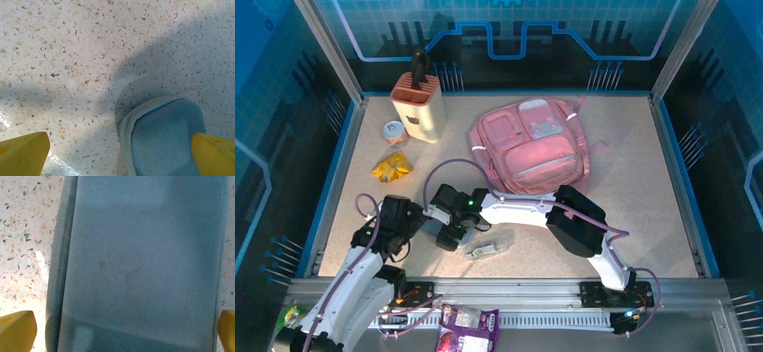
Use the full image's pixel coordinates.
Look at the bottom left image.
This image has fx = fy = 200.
(1) How far must I translate sideways so my jaws align with the grey-blue pencil case at pixel (137,245)? In inches, please.
Solution: right 0.2
(2) How far is the grey-blue pencil case at pixel (137,245) displaced vertically from the end effector's aim, in the end effector frame? In inches, please.
Solution: up 1.4
(3) If the end effector travels 0.68 inches straight along where it's pointed, does it stop short of the grey-blue pencil case at pixel (137,245)?
Solution: nope
